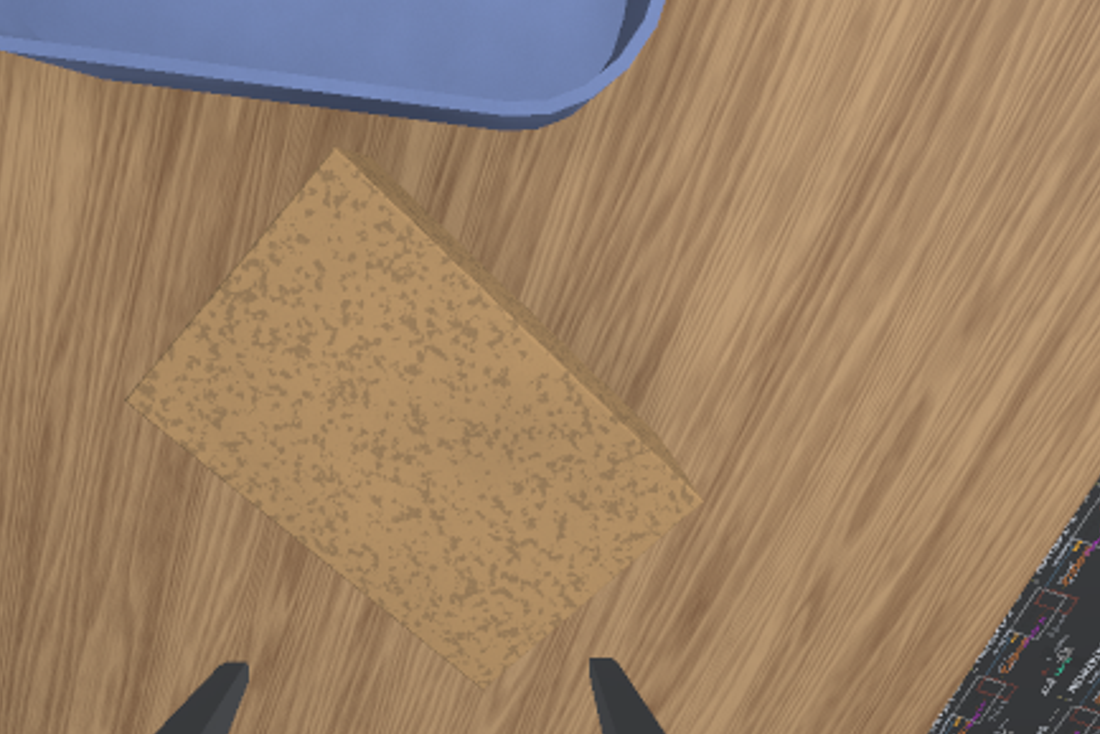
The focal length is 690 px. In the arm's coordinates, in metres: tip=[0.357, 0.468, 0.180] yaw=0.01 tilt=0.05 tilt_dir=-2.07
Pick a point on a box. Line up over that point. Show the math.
Box: at (415, 422)
Where the gripper would land: (448, 462)
Gap right in the picture ≈ -0.010 m
Gap up in the picture ≈ 0.013 m
Picture right, in the arm's axes = (cos(yaw), sin(yaw)) = (cos(0.01), sin(0.01)) = (1.000, 0.010)
Picture up, in the arm's axes = (-sin(yaw), cos(yaw)) = (-0.010, 1.000)
Move = gap right · picture right + gap up · picture up = -0.010 · (1.000, 0.010) + 0.013 · (-0.010, 1.000) = (-0.010, 0.013) m
Goal = tip + move = (0.357, 0.468) + (-0.010, 0.013) = (0.347, 0.481) m
Distance to move = √((-0.010)² + 0.013²) = 0.016 m
Lined up already (within 0.02 m)? 0.016 < 0.02, so yes
